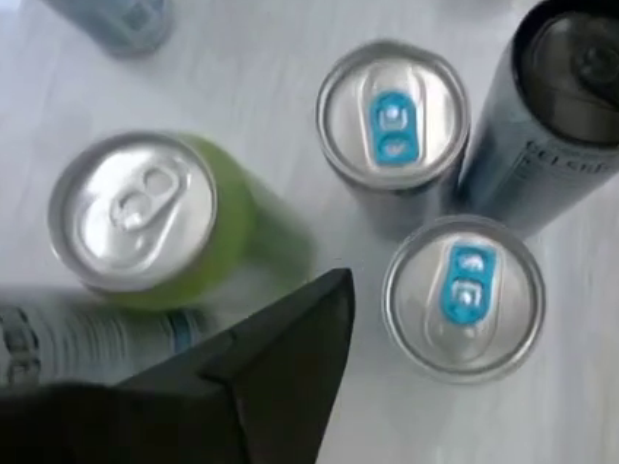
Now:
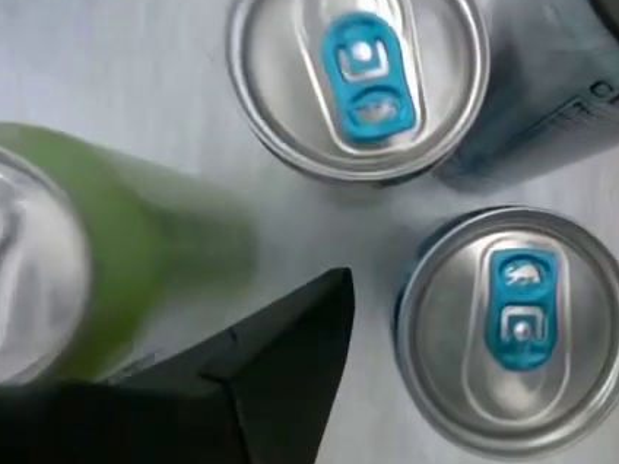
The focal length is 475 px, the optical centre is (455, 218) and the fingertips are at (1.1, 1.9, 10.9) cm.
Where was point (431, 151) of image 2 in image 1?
[427, 174]
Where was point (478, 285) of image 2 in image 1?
[440, 266]
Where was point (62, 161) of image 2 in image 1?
[214, 158]
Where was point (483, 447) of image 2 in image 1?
[440, 377]
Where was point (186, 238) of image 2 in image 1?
[266, 231]
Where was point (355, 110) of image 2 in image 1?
[383, 145]
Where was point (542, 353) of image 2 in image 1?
[479, 317]
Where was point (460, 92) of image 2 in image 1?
[450, 141]
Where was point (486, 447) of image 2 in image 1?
[442, 378]
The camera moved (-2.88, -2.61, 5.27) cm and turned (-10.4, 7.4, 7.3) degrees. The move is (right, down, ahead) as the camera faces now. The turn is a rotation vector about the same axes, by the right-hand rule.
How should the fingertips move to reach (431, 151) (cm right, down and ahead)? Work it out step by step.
Same point in image 1: (427, 174)
Lens distortion: small
Corrected for the turn = (427, 174) rotated by (10.4, -7.4, -7.3) degrees = (351, 91)
Parallax in x = 351 − 431 = -80 px
Pixels from centre = 351 − 455 = -104 px
Depth = (focal length × move right − pixels from centre × move ahead) ÷ parallax = (475 × (-2.88) − (-104) × 5.27) ÷ (-80) = (-1368 − (-548.08)) ÷ (-80) = -819.92 ÷ (-80) = 10.2 cm
Right of the camera = (x − centre x) × depth ÷ focal length = (431 − 455) × 10.2 ÷ 475 = -0.5 cm
Down from the camera = (y − centre y) × depth ÷ focal length = (151 − 218) × 10.2 ÷ 475 = -1.4 cm
From the fingertips = (right, down, depth) − fingertips = (-0.5, -1.4, 10.2) − (1.1, 1.9, 10.9) = (-1.6, -3.3, -0.7) cm
Would closing now pinch that exact spot? no
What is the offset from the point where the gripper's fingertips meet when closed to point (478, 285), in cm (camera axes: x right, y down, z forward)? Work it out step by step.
Same point in image 1: (440, 266)
Lens distortion: small
Corrected for the turn = (440, 266) rotated by (10.4, -7.4, -7.3) degrees = (379, 185)
Parallax in y = 185 − 285 = -100 px
Pixels from centre = 185 − 218 = -33 px
Depth = (focal length × move down − pixels from centre × move ahead) ÷ parallax = (475 × (-2.61) − (-33) × 5.27) ÷ (-100) = (-1239.75 − (-173.91)) ÷ (-100) = -1065.84 ÷ (-100) = 10.7 cm
Right of the camera = (x − centre x) × depth ÷ focal length = (478 − 455) × 10.7 ÷ 475 = 0.5 cm
Down from the camera = (y − centre y) × depth ÷ focal length = (285 − 218) × 10.7 ÷ 475 = 1.5 cm
From the fingertips = (right, down, depth) − fingertips = (0.5, 1.5, 10.7) − (1.1, 1.9, 10.9) = (-0.6, -0.4, -0.2) cm
Would closing now pinch that exact spot? yes
